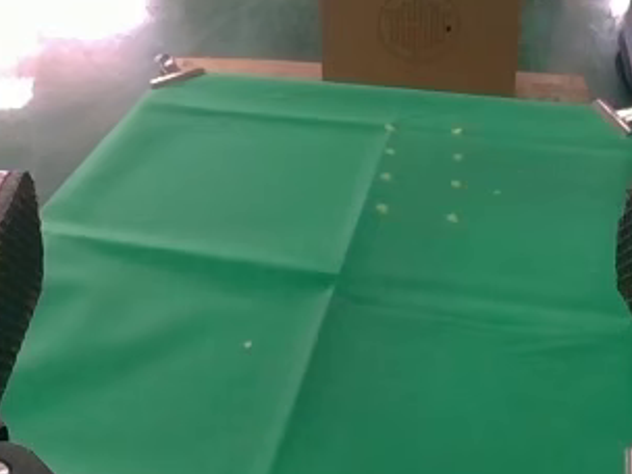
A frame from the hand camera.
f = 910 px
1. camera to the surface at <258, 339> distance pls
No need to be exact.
approx. 29 inches
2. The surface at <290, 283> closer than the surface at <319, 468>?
nope
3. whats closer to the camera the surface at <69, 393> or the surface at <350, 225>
the surface at <69, 393>
